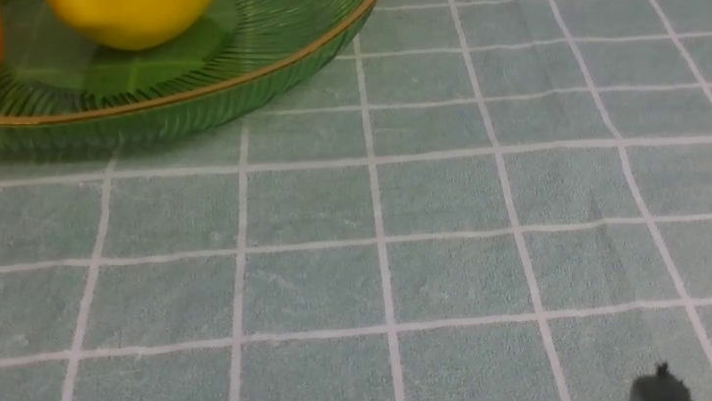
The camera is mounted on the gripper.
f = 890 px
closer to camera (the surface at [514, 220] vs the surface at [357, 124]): The surface at [514, 220].
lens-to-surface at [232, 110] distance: 34 cm.
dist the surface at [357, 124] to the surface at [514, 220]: 8 cm.
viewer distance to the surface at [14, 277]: 30 cm.
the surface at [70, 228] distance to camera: 32 cm.
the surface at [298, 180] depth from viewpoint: 34 cm.
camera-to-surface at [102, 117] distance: 31 cm.
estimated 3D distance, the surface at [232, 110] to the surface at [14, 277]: 10 cm.
